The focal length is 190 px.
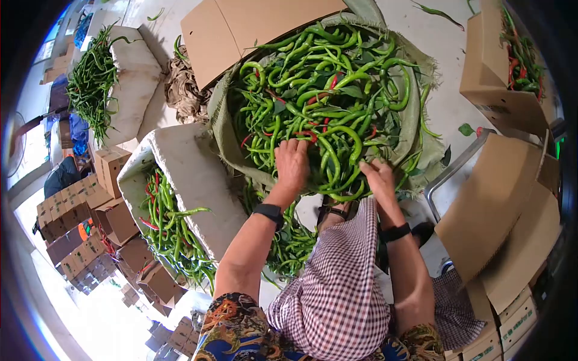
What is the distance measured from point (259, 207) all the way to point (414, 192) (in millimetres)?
425

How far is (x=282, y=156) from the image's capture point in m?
0.425

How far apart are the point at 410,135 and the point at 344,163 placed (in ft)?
0.640

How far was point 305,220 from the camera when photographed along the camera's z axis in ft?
2.052

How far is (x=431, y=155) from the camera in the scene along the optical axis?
0.404 metres

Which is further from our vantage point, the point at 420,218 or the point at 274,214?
the point at 420,218

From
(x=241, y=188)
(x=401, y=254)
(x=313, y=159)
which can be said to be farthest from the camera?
(x=241, y=188)

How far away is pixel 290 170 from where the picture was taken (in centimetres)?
40.4

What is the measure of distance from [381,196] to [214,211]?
1.525 feet

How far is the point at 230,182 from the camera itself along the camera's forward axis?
0.613 metres

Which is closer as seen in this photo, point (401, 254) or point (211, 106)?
point (401, 254)

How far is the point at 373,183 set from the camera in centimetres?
34.7

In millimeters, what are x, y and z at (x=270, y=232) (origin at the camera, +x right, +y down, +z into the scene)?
(-38, 98, 358)

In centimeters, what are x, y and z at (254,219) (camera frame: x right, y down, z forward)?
(-6.9, 7.2, 35.5)

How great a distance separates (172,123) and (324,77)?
59.9 cm

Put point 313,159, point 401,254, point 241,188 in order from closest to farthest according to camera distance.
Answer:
point 401,254 → point 313,159 → point 241,188

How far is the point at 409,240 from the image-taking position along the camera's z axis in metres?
0.280

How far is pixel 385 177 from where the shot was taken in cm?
34.4

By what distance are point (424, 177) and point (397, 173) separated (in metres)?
0.094

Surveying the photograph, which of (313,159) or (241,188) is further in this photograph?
(241,188)

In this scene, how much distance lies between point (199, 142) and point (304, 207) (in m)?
0.405

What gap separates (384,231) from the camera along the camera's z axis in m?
0.334

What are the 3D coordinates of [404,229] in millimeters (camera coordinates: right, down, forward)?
(219, 88, 298)
